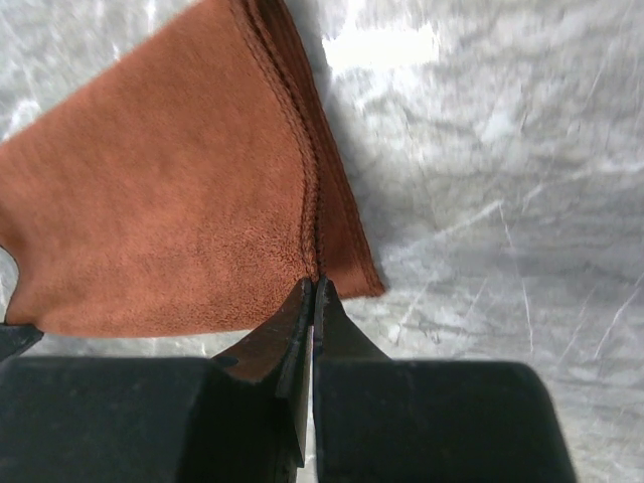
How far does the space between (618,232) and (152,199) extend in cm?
22.2

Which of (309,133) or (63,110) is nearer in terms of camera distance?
(309,133)

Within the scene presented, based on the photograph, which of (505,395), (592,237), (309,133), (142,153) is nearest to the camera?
(505,395)

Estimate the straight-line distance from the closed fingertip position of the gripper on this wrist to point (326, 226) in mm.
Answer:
40

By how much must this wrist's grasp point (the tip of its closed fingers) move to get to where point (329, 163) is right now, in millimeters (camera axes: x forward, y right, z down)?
(26, 5, -52)

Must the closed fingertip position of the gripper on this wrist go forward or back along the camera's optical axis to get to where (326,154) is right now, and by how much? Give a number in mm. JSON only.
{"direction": "forward", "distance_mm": 25}

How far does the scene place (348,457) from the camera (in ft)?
0.10

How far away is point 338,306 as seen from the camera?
0.372 feet

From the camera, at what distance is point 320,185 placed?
0.572ft

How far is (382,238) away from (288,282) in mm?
48

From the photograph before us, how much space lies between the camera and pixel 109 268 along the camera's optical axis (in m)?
0.26

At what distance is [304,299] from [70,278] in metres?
0.23

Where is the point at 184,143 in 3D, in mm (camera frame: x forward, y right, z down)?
(202, -74, -49)

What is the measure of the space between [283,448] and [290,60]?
14.8 cm

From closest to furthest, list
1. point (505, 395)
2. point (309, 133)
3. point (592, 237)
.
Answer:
point (505, 395)
point (592, 237)
point (309, 133)

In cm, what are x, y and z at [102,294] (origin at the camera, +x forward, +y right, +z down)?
(26.6, -15.4, 3.7)

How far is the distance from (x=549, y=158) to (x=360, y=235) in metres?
0.08

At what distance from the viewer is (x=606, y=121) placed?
132 millimetres

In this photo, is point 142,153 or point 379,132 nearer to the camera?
point 379,132

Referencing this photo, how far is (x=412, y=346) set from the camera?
19.7 centimetres

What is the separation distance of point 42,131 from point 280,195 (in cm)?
17.0

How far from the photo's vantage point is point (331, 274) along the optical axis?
0.19 metres

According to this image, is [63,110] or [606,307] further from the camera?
[63,110]

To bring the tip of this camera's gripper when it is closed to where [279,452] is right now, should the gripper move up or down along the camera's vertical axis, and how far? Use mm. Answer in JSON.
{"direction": "down", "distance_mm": 18}

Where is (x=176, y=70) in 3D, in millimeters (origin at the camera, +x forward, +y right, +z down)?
(187, -73, -80)

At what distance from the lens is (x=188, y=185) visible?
209 mm

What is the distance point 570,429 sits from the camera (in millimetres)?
176
